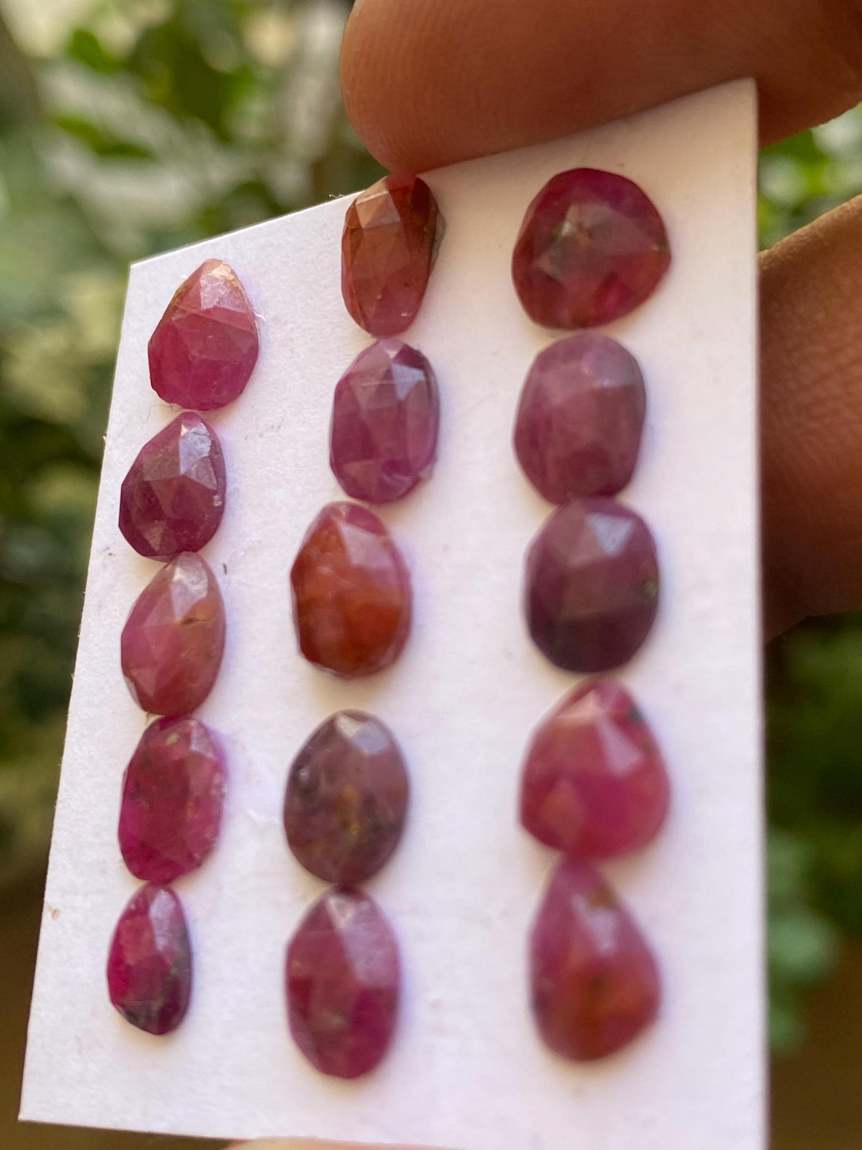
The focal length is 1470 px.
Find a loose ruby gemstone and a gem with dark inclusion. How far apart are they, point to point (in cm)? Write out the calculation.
Loose ruby gemstone: pixel (590, 967), depth ≈ 7.5 cm
Gem with dark inclusion: pixel (591, 584), depth ≈ 7.9 cm
Gap in the image plane ≈ 2.0 cm
Depth gap = 7.9 - 7.5 = 0.4 cm
Straight-line distance = sqrt(gap in the image plane^2 + depth gap^2) = sqrt(2.0^2 + 0.4^2) = 2.0 cm
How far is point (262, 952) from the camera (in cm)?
8.7
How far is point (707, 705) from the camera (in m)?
0.078
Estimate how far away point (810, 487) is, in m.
0.103
